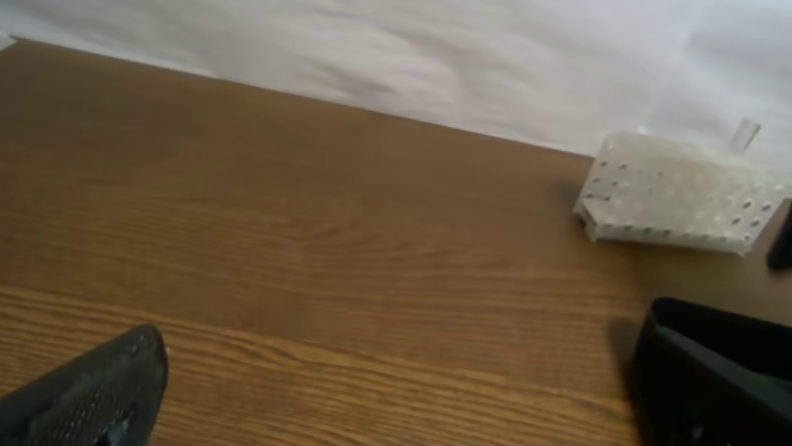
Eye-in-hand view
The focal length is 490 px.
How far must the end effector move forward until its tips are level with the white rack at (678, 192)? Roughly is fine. ~34 centimetres.
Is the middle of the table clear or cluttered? The middle of the table is clear.
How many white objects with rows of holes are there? There is one white object with rows of holes.
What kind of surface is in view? It is a brown surface with a wood grain.
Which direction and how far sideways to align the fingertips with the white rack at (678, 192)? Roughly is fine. Right: 24 centimetres.
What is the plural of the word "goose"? Geese
